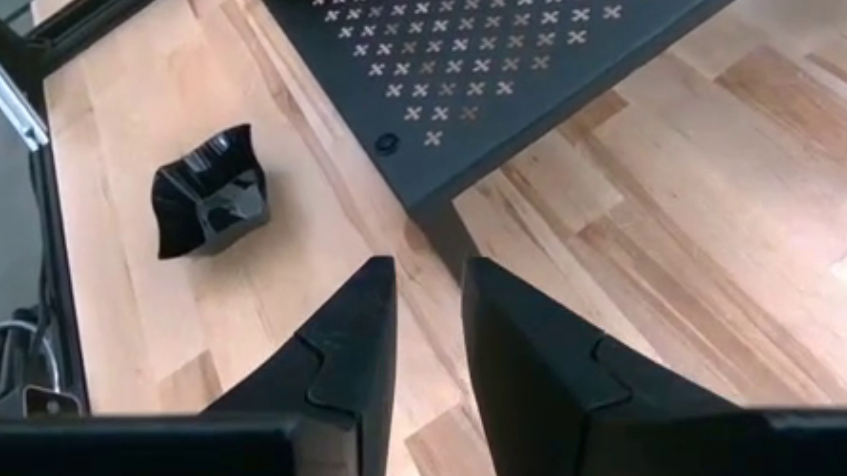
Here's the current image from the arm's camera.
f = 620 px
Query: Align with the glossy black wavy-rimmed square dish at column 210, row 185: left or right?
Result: left
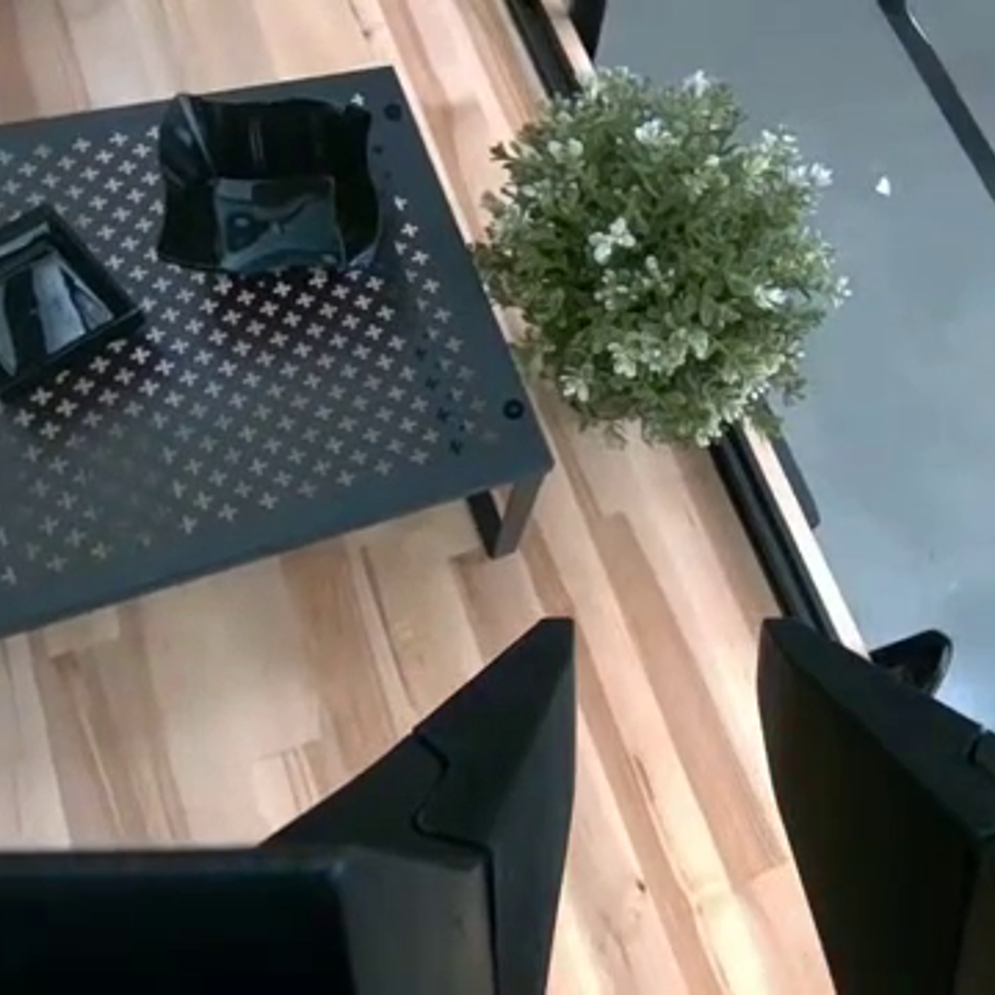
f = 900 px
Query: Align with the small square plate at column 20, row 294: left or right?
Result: left
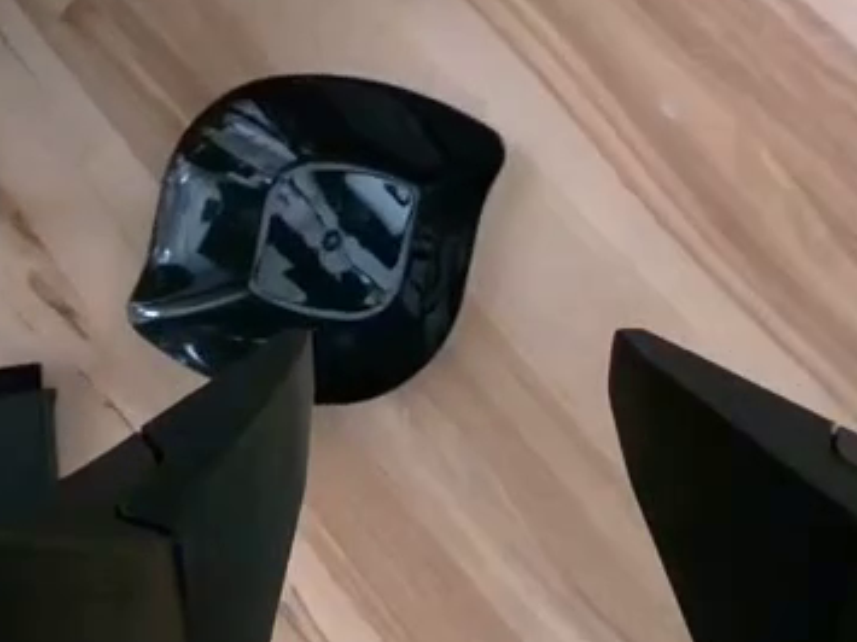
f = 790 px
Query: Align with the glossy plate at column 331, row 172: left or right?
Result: left
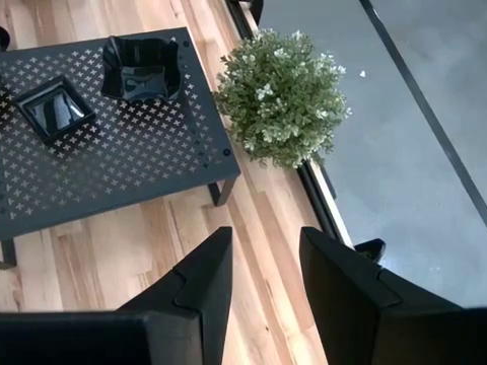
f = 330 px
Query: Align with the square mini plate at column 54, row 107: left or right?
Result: left
